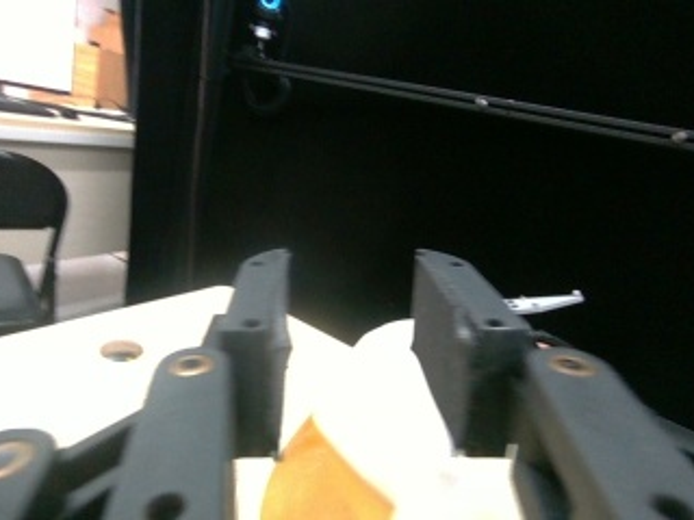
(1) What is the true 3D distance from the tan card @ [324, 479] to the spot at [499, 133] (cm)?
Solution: about 120.9 cm
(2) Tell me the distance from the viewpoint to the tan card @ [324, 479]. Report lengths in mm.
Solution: about 175 mm
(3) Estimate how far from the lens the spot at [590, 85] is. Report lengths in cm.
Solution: about 111.9 cm
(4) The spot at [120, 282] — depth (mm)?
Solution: about 1820 mm
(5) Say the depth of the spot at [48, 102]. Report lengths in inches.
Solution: about 68.2 in
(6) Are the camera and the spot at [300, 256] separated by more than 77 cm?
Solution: yes
